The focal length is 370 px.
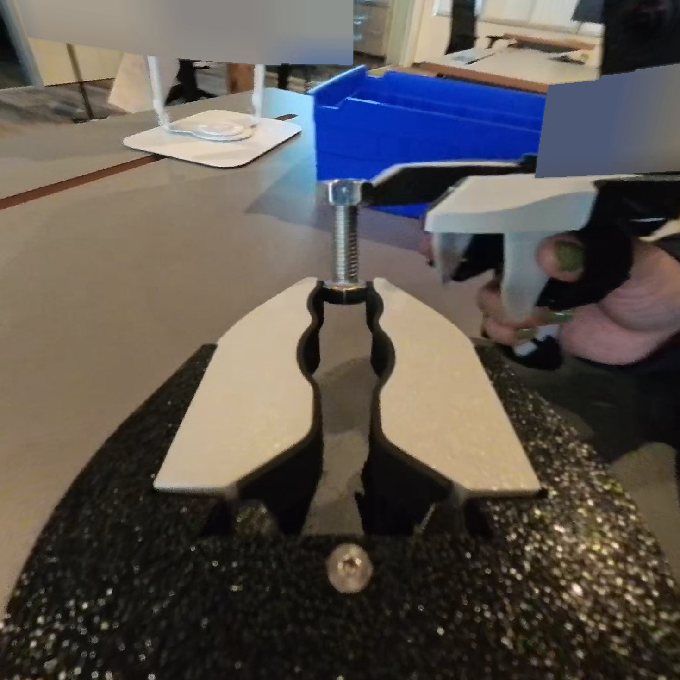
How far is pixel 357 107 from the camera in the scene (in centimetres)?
31.7

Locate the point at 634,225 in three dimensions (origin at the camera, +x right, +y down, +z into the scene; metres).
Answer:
(0.120, -0.047, 0.146)

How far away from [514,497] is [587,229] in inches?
4.45

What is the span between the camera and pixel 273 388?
0.084 m

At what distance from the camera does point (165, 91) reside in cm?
224.4

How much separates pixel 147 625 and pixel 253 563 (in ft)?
0.043

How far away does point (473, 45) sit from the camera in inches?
128.24

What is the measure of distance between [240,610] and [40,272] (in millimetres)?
307

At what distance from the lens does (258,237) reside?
0.329 m

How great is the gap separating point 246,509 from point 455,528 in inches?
1.30

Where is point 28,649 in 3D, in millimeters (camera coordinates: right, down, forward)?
(-38, 37, 50)

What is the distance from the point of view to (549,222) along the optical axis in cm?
11.8

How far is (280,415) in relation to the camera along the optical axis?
0.078m

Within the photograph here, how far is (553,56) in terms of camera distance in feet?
8.001

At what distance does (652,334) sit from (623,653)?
0.205m

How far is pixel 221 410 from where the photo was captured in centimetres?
7.9

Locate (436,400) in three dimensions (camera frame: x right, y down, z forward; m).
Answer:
(0.021, 0.012, 0.081)
